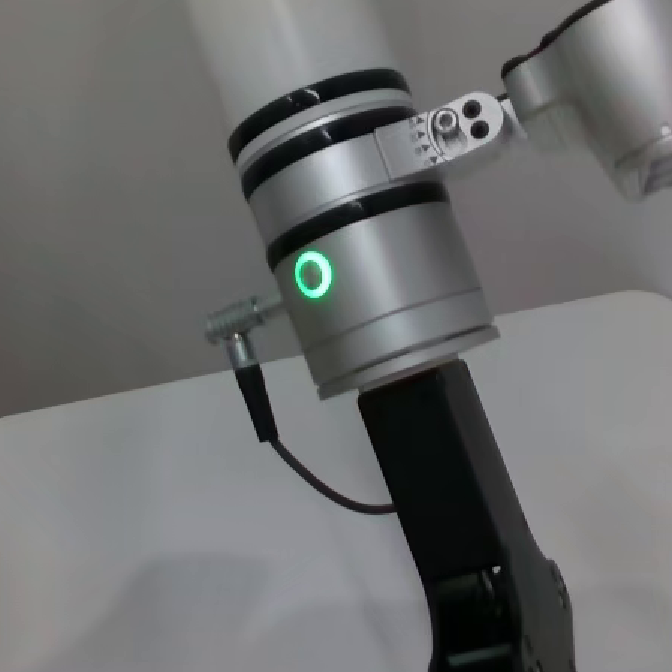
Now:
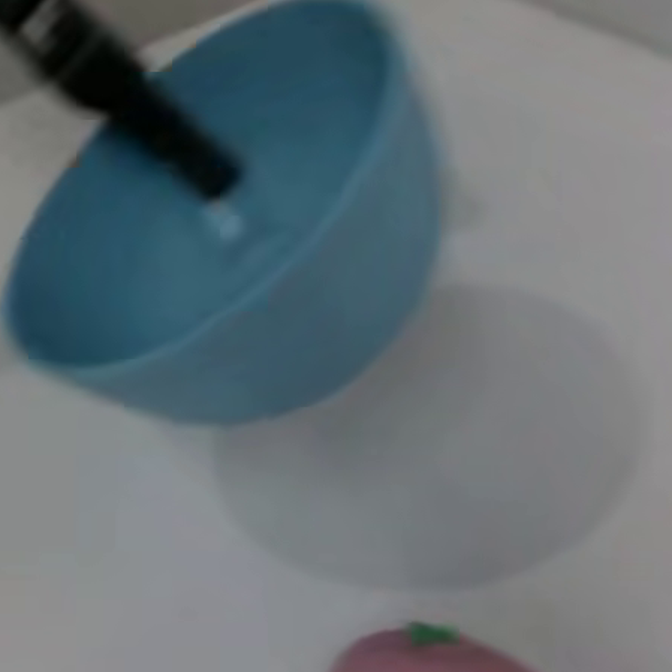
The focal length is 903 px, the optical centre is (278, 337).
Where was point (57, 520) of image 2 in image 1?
out of view
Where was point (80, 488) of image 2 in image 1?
out of view
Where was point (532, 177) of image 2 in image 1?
out of view
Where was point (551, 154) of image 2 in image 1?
out of view
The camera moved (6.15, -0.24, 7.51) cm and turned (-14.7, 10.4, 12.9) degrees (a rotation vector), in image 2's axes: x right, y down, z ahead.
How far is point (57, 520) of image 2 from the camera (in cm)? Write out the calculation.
Match in image 1: out of view, so can't triangulate
Depth ~ 40.1 cm
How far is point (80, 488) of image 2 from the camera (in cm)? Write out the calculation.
Match in image 1: out of view, so can't triangulate
Depth ~ 41.0 cm
